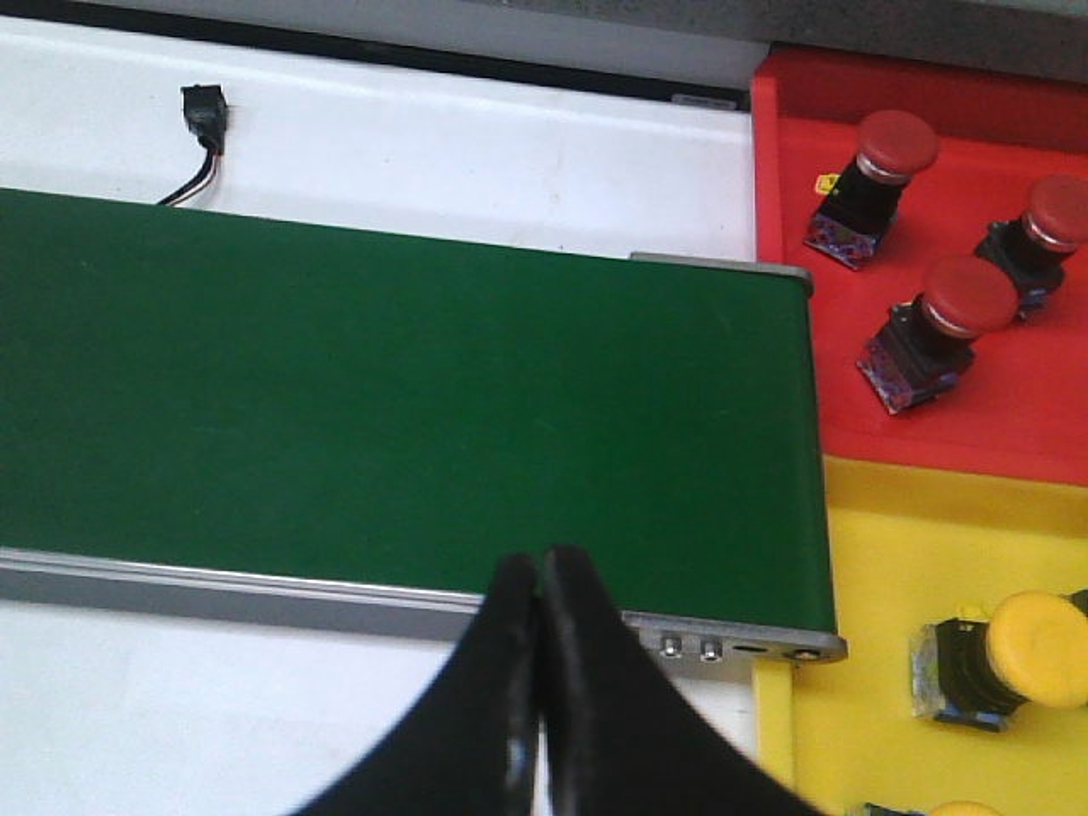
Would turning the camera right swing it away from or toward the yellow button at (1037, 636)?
toward
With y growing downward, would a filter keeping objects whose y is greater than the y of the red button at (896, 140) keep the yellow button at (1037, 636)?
yes
